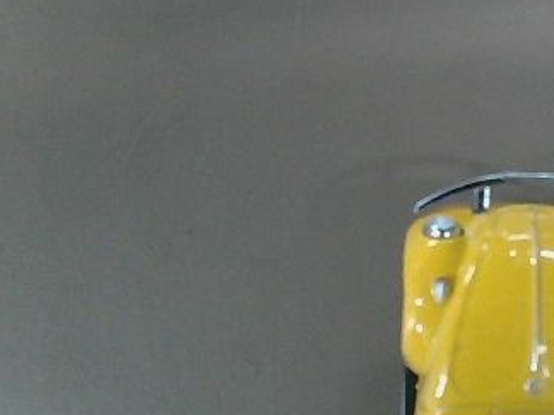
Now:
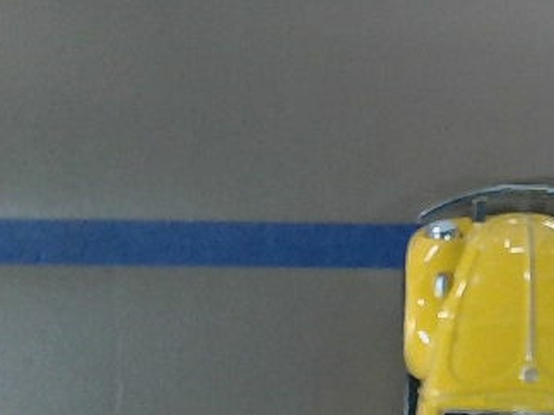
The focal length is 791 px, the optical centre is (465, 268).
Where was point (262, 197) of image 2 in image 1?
out of view
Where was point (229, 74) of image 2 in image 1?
[209, 335]
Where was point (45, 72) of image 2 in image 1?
[36, 344]
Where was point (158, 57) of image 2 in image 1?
[141, 323]
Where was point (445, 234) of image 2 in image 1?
moved
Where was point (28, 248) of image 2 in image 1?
out of view
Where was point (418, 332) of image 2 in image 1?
moved
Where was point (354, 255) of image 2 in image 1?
out of view
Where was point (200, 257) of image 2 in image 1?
out of view
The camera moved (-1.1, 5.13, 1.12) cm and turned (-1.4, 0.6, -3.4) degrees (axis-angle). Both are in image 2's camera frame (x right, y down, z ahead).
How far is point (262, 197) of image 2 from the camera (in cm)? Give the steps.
Same point in image 1: out of view, so can't triangulate
Estimated depth ≈ 17.8 cm
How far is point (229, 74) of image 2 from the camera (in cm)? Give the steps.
Same point in image 1: (209, 335)
Lens distortion: small
Without the rotation = (209, 335) rotated by (1.4, -0.6, 3.4) degrees = (197, 300)
Shift in y = 300 - 74 = 226 px
Pixels from centre = 300 - 268 = 32 px
Depth = (focal length · move down - pixels from centre · move ahead) / shift = (791 · 5.13 - 32 · 1.12) / 226 = (4057.83 - 35.84) / 226 = 4021.99 / 226 = 17.8 cm
